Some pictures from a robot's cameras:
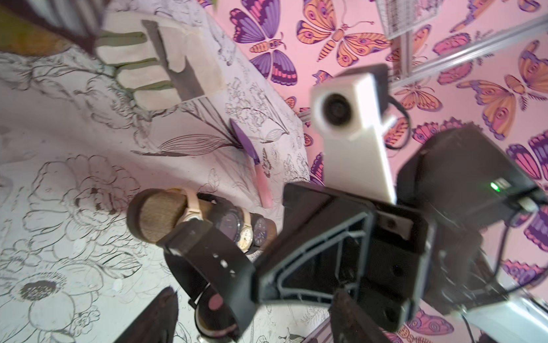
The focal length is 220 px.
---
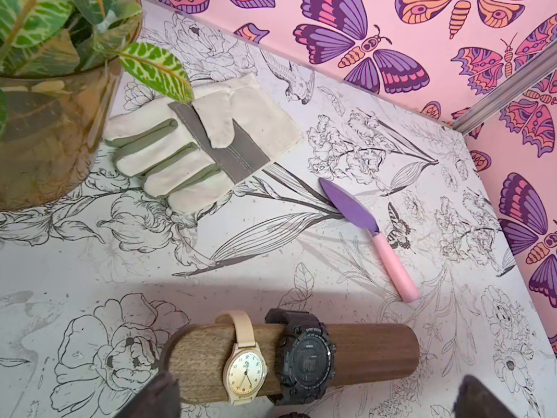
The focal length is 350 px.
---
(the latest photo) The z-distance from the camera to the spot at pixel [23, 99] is 218 mm.
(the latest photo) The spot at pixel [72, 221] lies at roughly 345 mm from the camera.
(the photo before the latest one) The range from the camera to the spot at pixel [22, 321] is 161 mm.
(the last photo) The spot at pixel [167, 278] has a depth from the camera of 361 mm.
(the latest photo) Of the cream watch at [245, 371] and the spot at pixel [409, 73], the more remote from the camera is the spot at pixel [409, 73].
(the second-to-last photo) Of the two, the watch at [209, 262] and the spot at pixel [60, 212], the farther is the spot at pixel [60, 212].
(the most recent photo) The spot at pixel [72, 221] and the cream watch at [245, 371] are 207 mm apart.
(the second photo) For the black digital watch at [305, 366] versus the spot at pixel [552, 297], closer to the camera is the black digital watch at [305, 366].
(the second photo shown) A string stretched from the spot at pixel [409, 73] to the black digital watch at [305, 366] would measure 653 mm.
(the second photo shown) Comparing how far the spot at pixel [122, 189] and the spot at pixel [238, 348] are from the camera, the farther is the spot at pixel [122, 189].
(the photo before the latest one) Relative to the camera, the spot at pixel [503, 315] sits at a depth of 233 mm.
